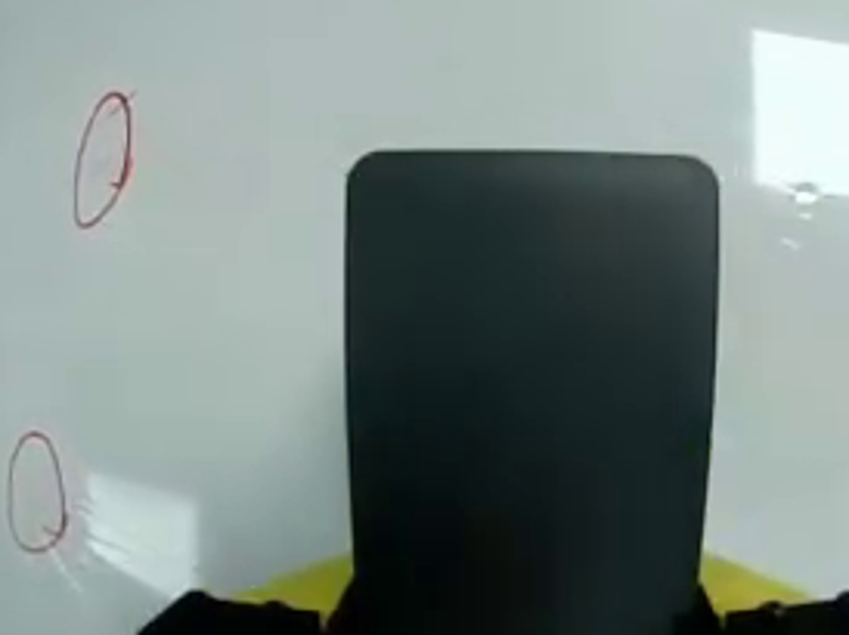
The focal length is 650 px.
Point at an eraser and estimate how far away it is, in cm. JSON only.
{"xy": [528, 469], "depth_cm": 8.2}
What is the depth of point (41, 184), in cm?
20.9
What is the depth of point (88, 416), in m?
0.201
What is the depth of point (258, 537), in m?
0.191
